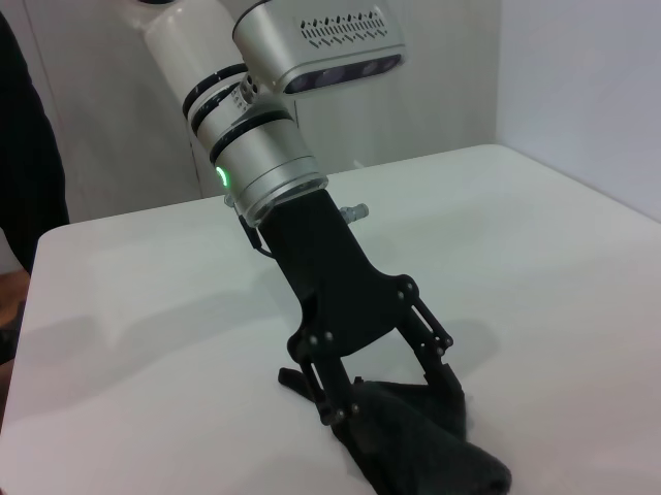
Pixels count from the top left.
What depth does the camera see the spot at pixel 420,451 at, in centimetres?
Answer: 34.0
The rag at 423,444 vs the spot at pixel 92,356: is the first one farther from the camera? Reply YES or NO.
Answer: NO
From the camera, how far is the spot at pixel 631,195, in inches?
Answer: 24.8
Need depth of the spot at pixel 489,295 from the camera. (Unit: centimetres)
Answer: 52.0
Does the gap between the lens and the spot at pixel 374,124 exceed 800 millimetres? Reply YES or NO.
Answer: YES
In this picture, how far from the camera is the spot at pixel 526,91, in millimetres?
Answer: 765
